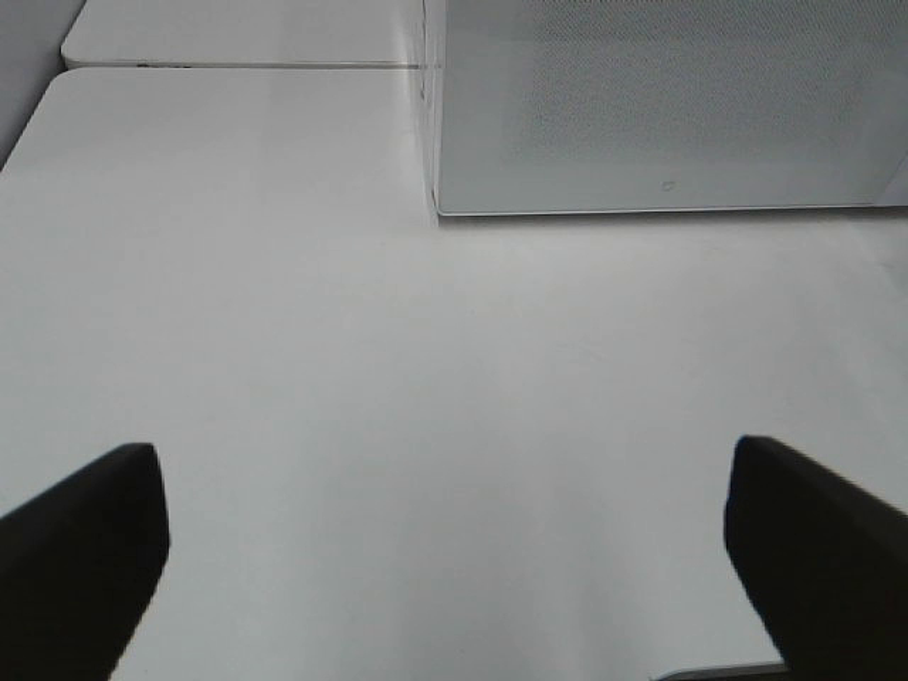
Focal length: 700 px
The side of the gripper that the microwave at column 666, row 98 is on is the right.
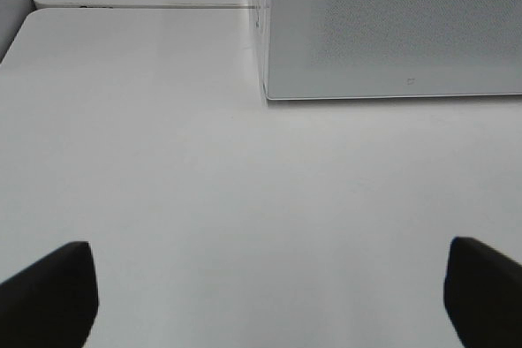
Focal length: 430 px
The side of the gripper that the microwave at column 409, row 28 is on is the right.
